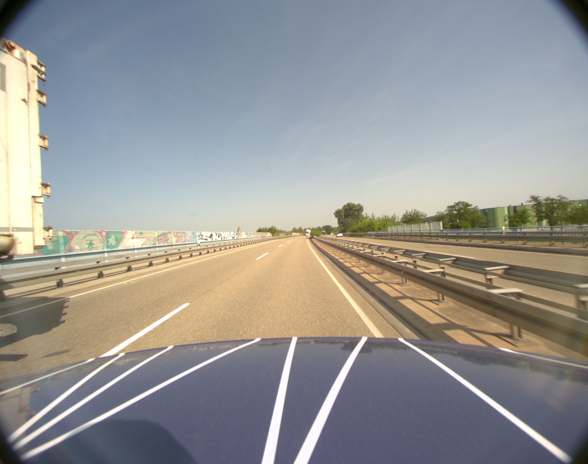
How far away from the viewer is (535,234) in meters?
11.9

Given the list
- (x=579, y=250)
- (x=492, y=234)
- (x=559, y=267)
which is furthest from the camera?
(x=492, y=234)

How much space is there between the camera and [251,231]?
138ft

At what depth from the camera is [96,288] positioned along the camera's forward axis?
6962mm

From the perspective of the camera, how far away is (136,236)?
13.4 m

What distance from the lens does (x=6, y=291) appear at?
17.0 ft

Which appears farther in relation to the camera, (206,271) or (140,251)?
(140,251)

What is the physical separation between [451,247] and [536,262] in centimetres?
765

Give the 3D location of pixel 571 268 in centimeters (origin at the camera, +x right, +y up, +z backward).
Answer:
(1003, -125, -750)

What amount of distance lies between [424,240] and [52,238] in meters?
26.3

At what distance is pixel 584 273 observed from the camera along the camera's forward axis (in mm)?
6829

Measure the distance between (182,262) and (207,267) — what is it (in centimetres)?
299

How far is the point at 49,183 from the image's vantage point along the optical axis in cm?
267

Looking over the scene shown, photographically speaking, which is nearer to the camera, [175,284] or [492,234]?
[175,284]

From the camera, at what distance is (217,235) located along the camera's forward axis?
2610 centimetres

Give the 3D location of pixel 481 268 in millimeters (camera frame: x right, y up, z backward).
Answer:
(7518, -1376, -8333)

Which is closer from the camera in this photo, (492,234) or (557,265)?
(557,265)

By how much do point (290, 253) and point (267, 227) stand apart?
5084 centimetres

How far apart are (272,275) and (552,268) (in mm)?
10503

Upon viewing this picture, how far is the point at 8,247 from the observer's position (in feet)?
7.51

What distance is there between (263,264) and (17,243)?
357 inches

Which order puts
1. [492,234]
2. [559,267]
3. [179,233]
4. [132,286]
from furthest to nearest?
[179,233]
[492,234]
[559,267]
[132,286]

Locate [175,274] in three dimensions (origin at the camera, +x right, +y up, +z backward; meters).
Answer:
(-5.37, -1.79, -9.22)
